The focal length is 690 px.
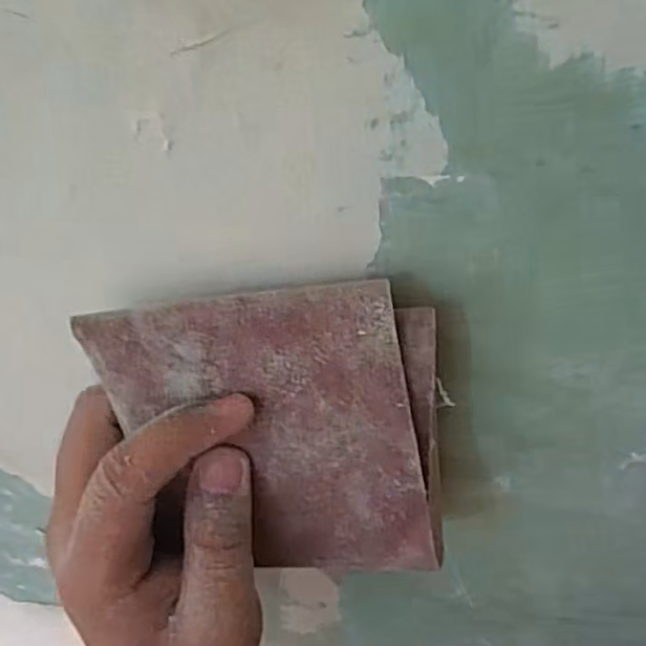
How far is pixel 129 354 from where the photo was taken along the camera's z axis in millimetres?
218

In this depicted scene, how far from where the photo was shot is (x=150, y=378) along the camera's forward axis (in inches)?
8.80

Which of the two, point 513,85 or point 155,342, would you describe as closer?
point 513,85

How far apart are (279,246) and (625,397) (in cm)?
13.4

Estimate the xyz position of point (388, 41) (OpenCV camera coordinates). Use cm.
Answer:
(1.6, -6.9, 16.9)

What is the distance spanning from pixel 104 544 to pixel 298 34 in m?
0.158

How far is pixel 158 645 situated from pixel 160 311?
11.1 centimetres

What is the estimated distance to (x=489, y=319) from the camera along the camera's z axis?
8.97 inches

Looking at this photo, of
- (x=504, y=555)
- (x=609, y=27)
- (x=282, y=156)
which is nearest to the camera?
(x=609, y=27)

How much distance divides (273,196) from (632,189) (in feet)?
0.332

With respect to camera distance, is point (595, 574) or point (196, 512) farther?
point (595, 574)

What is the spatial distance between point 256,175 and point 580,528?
0.209 metres

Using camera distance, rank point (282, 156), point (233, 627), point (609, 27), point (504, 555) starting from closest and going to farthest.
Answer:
1. point (609, 27)
2. point (282, 156)
3. point (233, 627)
4. point (504, 555)

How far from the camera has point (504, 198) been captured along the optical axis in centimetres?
19.7

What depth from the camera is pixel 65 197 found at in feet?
0.701

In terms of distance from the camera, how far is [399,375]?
0.693 feet

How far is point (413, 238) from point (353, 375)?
46mm

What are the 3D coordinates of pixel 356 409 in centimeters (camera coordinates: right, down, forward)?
(1.0, 2.7, 21.8)

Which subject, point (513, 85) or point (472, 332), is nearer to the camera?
point (513, 85)

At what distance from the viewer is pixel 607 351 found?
231 mm

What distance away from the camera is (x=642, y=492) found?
0.276m

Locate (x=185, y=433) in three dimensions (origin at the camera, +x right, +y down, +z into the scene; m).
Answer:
(-0.042, 0.034, 0.210)

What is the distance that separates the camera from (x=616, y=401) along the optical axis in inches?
9.64
